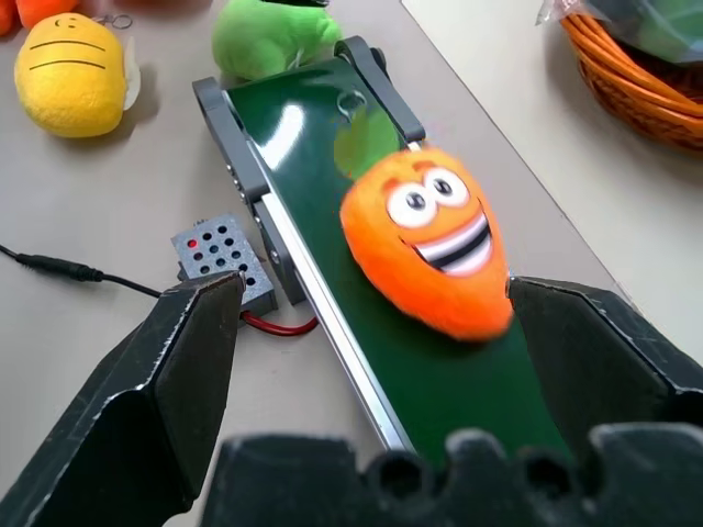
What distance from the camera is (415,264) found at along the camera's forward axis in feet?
0.647

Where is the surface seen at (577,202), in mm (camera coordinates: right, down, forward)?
(173, -43, 324)

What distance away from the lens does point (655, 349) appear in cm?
6.3

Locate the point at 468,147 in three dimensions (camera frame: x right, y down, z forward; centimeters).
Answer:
(9.6, -8.9, 34.1)

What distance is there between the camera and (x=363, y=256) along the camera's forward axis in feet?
0.675

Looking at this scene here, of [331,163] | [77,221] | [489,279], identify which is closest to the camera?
[489,279]

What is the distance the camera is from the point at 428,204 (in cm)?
21.0

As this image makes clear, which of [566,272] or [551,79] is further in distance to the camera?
[551,79]

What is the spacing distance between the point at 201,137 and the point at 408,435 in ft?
0.843

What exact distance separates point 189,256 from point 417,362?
142mm

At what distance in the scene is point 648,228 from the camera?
31.8 centimetres

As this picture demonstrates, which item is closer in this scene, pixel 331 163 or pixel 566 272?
pixel 331 163

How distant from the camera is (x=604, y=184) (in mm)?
333

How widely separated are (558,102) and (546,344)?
13.72 inches

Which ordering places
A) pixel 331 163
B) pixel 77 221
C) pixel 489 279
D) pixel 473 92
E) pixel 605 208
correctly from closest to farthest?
pixel 489 279 → pixel 331 163 → pixel 77 221 → pixel 605 208 → pixel 473 92

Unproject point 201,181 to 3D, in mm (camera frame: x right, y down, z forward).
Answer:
(-102, -56, 307)

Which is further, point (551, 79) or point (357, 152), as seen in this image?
point (551, 79)

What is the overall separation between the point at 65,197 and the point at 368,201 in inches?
8.57

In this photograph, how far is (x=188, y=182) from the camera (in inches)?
12.06

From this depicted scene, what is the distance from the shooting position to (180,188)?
0.996 ft

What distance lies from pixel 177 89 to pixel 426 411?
1.002 ft

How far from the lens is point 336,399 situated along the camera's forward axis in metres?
0.249

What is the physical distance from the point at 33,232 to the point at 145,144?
95 mm
